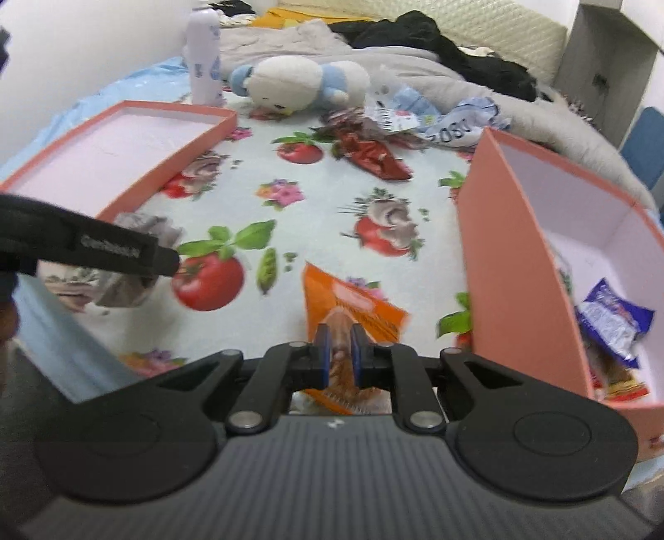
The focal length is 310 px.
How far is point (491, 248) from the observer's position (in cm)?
24.4

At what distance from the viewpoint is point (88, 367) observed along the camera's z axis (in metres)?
0.176

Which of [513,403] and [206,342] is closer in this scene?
[513,403]

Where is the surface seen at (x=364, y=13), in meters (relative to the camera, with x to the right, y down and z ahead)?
(0.161, -1.444, 1.395)

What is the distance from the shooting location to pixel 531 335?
15.8 centimetres

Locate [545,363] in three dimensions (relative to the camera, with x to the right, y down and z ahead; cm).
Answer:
(11.6, 5.9, 13.5)

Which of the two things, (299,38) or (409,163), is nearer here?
(409,163)

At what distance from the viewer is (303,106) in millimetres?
498

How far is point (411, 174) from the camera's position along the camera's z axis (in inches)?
16.80

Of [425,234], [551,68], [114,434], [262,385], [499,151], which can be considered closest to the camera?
[114,434]

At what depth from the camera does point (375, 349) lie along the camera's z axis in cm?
10.2

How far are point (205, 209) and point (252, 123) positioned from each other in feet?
0.797

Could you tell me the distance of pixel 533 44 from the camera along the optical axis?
1236 millimetres

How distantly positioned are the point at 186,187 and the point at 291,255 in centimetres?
17.6

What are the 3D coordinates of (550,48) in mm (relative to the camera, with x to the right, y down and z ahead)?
(1313, -1282, 1206)

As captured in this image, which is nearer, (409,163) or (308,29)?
(409,163)

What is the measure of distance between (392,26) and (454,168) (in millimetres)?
733

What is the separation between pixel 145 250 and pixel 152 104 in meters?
0.533

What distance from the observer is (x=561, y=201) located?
34.9cm

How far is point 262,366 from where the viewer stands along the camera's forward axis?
81 millimetres

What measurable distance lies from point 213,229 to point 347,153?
0.735 ft

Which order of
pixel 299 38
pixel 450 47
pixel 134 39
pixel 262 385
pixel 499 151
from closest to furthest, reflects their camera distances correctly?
pixel 262 385 → pixel 499 151 → pixel 450 47 → pixel 299 38 → pixel 134 39

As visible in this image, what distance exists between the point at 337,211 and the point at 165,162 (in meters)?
0.223
